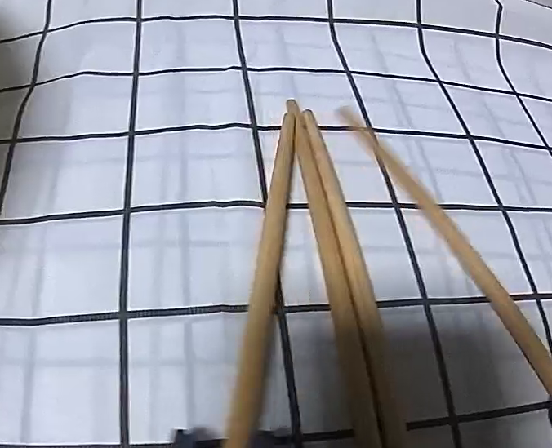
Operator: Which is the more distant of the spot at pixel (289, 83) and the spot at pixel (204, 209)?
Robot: spot at pixel (289, 83)
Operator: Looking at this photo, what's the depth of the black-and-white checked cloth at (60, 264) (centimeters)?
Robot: 14.8
